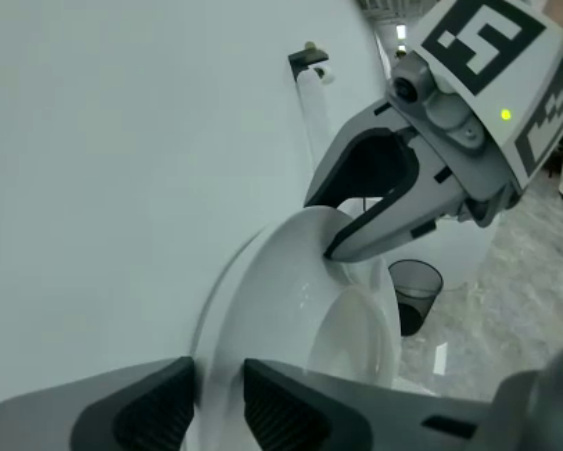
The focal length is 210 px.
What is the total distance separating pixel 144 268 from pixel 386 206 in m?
0.316

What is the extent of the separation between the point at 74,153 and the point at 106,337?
271 millimetres

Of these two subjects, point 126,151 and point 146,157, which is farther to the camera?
point 146,157

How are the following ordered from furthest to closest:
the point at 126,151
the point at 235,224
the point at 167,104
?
1. the point at 235,224
2. the point at 167,104
3. the point at 126,151

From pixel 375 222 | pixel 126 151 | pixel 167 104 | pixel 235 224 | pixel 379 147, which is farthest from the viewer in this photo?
pixel 235 224

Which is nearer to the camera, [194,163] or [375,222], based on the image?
[375,222]

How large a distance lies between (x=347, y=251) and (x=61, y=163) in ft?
1.082

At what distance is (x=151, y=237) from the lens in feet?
0.936

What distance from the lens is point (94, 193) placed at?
0.209 meters

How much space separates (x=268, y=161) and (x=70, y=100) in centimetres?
46.1

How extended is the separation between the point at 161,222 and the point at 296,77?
700 mm

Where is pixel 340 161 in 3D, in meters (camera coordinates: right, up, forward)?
(0.046, 0.048, 0.165)

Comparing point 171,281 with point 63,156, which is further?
point 171,281

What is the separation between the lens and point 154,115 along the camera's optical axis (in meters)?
0.292

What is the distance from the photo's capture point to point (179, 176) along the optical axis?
13.27 inches

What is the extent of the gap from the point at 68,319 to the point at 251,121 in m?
0.556

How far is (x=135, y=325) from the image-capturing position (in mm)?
245

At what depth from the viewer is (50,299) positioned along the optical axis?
142 millimetres

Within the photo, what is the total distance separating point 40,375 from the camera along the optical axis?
10.6 cm

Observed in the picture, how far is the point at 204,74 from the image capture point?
14.91 inches

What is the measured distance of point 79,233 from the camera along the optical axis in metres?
0.187

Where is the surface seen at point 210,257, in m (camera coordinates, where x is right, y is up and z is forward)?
(-0.141, -0.062, 0.397)

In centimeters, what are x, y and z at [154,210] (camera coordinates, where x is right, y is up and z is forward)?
(-19.6, 3.0, 29.1)
